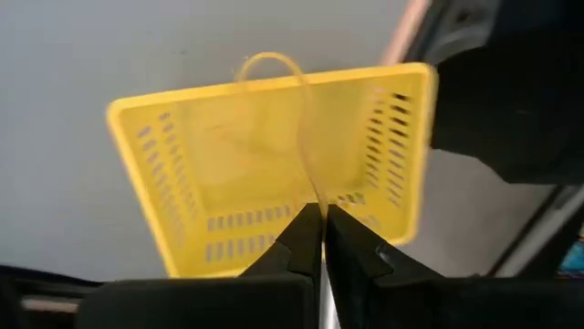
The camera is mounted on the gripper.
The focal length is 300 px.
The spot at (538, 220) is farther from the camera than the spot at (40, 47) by 1394 millimetres.
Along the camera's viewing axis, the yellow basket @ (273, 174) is 207 millimetres out.
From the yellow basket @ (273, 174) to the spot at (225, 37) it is 92 millimetres.
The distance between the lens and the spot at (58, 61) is 163 millimetres.
